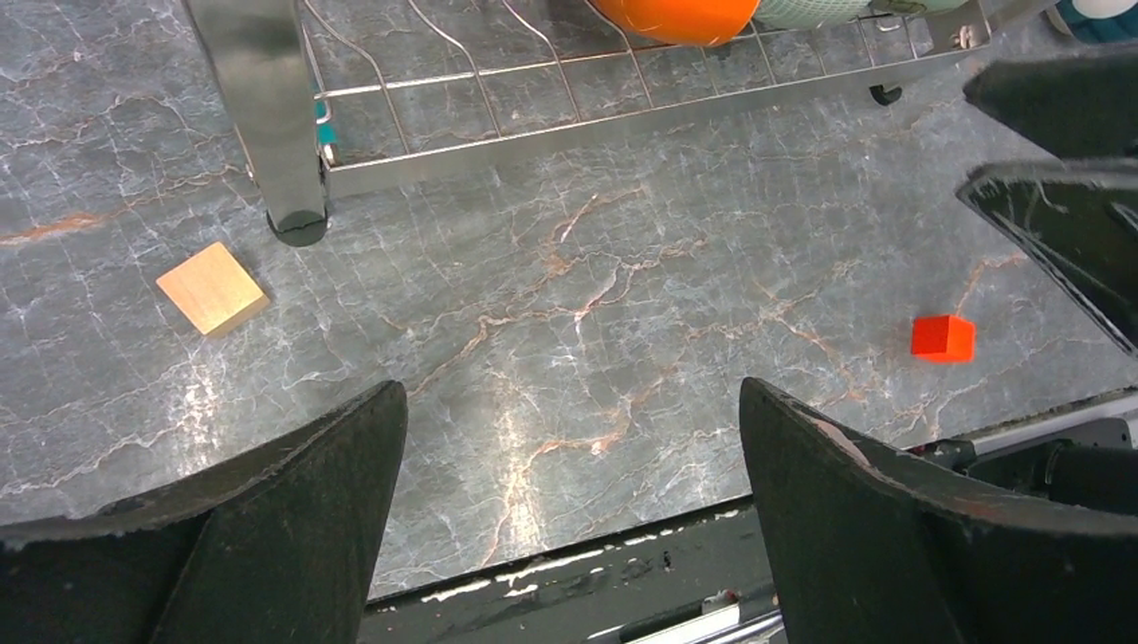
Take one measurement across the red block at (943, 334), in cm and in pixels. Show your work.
True size ≈ 3.0 cm
Edges: (943, 315), (943, 362)
Apparent size = 362 - 315 = 47 px
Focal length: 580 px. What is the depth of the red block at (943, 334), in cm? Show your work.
Depth = focal length · true size / apparent size = 580 · 3.0 / 47 = 37.0 cm
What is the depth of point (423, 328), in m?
0.260
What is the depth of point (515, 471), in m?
0.270
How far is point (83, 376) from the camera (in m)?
0.211
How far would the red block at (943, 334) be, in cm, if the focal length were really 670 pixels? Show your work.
Depth = focal length · true size / apparent size = 670 · 3.0 / 47 = 42.8 cm
